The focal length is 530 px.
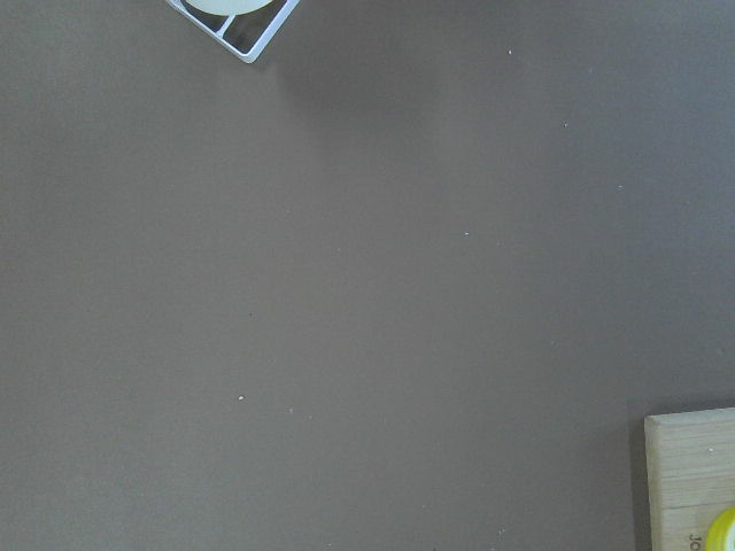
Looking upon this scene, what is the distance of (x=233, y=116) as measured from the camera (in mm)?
385

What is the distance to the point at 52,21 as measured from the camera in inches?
15.09

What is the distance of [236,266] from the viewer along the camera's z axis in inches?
15.27

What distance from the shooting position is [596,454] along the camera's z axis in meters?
0.394

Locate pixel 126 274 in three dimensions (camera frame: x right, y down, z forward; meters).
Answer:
(-0.175, -0.002, 0.387)

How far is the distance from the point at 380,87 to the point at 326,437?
0.258 m

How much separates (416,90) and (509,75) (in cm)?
6.8

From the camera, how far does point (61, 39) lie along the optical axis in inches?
15.10

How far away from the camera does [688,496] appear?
1.248ft

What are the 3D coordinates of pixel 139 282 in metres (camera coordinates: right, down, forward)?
(-0.166, 0.004, 0.387)

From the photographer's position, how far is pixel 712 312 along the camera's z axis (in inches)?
15.49

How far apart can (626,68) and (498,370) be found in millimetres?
239

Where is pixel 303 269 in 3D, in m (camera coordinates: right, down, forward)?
(-0.046, -0.006, 0.388)

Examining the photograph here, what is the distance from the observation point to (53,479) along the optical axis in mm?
389

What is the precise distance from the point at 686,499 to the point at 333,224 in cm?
32.2

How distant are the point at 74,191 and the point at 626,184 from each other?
0.402m

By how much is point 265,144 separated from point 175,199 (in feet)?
0.252

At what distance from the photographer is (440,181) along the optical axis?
0.388m
